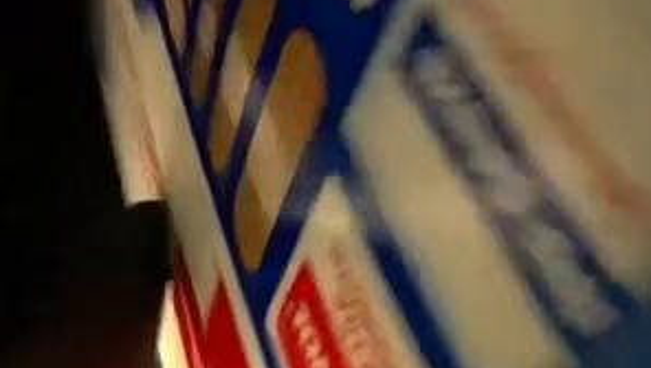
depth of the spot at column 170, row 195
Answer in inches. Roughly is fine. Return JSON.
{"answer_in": 4}
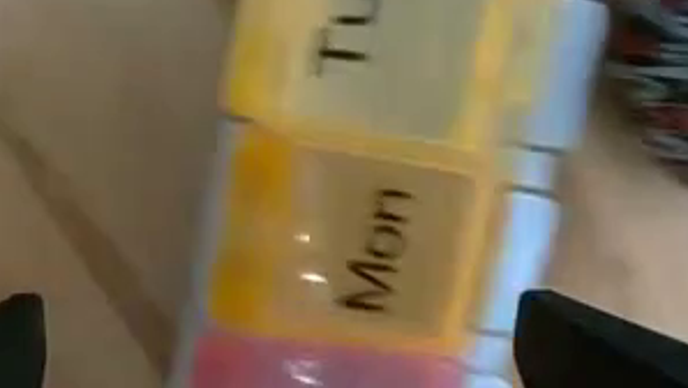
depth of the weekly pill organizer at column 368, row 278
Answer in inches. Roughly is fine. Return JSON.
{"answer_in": 4}
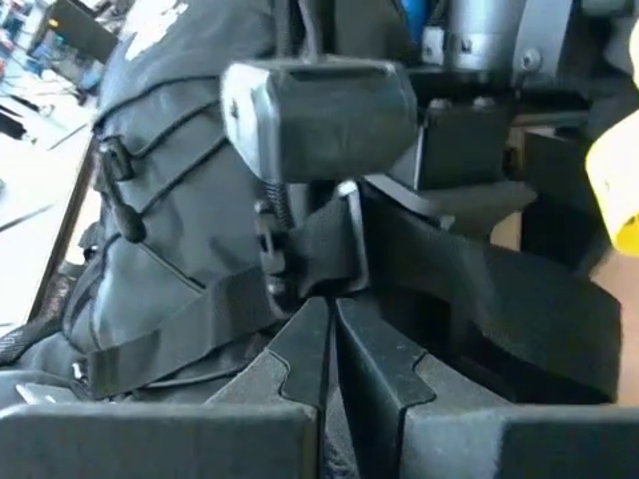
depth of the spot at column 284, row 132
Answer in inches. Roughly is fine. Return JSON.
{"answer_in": 3}
